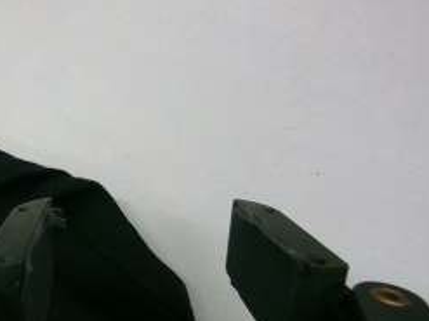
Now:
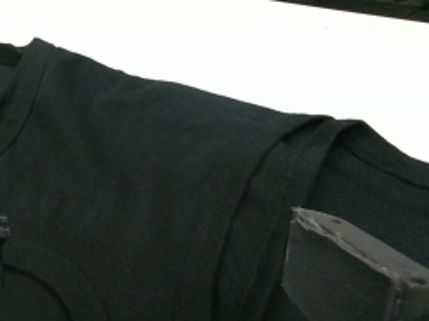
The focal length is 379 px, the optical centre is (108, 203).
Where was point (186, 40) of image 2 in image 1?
out of view
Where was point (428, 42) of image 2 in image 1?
out of view
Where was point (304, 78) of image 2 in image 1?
out of view
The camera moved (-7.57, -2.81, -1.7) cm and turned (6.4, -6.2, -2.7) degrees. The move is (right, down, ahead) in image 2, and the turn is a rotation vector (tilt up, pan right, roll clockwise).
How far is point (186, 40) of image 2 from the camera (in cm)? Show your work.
In image 1: out of view, so can't triangulate
Depth by eye ~ 33.3 cm
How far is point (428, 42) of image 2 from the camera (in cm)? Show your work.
In image 1: out of view, so can't triangulate
Depth by eye ~ 34.5 cm
